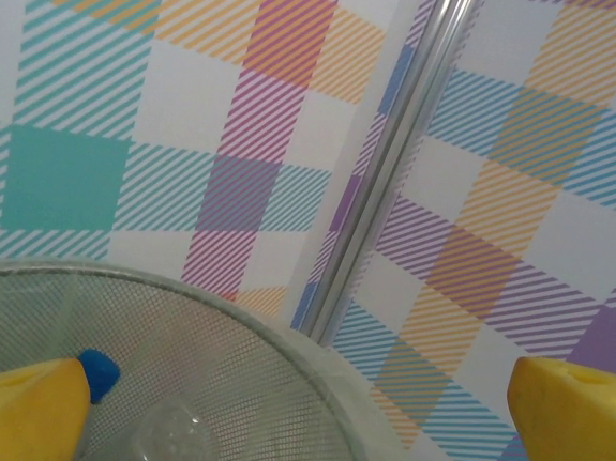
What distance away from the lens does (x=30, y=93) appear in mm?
292

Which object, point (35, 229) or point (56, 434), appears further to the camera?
point (35, 229)

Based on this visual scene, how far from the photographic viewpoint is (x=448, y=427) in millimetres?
541

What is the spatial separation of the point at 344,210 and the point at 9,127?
41.5 cm

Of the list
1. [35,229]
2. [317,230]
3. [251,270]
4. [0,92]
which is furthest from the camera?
[317,230]

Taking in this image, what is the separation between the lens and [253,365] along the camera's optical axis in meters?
0.268

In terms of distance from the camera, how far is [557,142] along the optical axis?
45.9cm

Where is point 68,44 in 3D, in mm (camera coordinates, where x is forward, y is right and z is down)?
(292, -173, -134)

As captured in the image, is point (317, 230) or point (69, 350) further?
point (317, 230)

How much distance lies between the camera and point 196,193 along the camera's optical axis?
42.6cm

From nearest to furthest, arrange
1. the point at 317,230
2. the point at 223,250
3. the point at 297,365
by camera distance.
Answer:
the point at 297,365, the point at 223,250, the point at 317,230

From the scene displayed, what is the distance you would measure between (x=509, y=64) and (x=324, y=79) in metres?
0.219

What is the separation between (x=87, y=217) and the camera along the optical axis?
363mm

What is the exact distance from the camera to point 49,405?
7.9cm

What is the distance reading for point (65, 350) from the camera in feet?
0.850

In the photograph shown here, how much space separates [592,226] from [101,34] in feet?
1.596

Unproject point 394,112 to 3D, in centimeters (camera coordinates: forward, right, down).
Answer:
(55.6, 11.4, -15.6)

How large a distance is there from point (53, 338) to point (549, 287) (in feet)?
1.541

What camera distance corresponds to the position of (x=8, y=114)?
28.9 cm

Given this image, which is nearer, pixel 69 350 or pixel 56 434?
pixel 56 434

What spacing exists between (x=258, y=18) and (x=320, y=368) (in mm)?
308

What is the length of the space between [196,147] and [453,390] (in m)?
0.428

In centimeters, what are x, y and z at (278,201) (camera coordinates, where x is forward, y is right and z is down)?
(50.9, -3.7, -3.5)
